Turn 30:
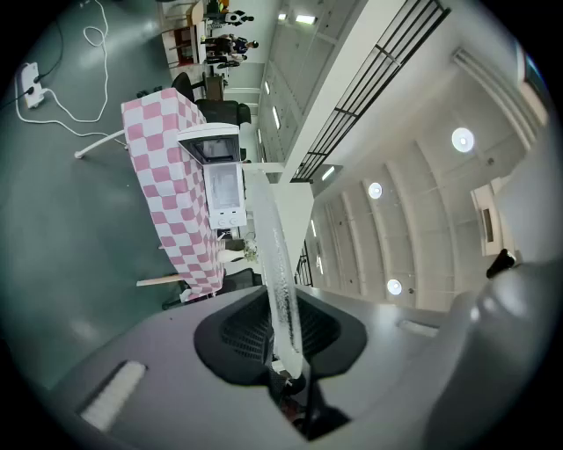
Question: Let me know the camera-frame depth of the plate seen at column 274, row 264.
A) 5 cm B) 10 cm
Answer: B

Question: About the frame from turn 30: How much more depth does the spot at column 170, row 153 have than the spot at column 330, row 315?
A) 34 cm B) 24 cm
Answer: A

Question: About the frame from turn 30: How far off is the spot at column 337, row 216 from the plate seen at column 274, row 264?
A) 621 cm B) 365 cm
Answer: A

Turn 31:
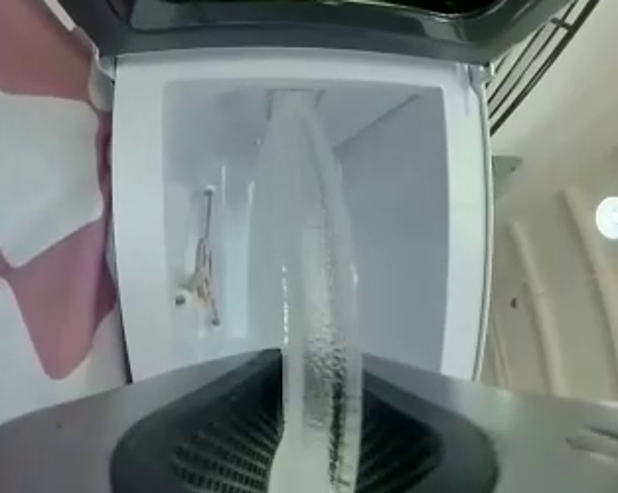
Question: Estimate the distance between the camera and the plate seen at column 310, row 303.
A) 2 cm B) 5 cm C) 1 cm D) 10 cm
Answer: D

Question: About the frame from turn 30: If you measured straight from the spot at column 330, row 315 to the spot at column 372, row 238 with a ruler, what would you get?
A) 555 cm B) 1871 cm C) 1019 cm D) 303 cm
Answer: A

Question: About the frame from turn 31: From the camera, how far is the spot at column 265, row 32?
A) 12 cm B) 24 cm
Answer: A

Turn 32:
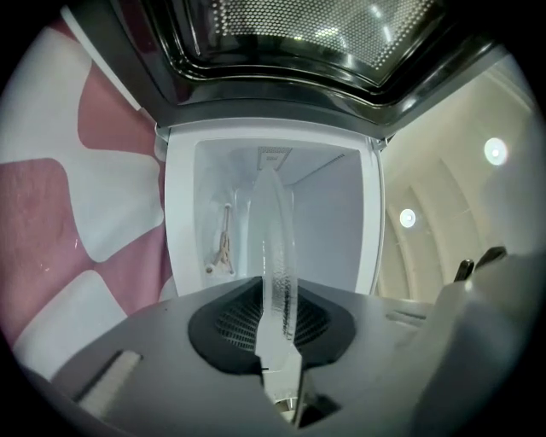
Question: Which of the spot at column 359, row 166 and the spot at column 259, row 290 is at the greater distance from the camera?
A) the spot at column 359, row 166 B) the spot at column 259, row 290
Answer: A

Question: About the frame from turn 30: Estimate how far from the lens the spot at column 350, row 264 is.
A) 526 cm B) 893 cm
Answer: A

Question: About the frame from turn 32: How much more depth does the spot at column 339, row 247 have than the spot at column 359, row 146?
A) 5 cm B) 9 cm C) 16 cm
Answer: A

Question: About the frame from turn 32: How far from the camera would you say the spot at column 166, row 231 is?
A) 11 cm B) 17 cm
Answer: A

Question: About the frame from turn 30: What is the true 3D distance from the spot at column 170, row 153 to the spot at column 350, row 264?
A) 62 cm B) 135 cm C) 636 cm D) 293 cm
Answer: C

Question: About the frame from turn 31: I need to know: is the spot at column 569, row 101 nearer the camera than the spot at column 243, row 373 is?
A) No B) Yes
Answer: A

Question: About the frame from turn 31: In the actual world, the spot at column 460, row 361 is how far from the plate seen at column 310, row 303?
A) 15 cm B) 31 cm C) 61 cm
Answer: A

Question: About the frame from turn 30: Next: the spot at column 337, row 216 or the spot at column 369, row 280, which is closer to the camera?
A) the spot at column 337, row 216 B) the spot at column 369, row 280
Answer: B

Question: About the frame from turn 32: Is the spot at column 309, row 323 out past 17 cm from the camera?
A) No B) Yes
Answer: A

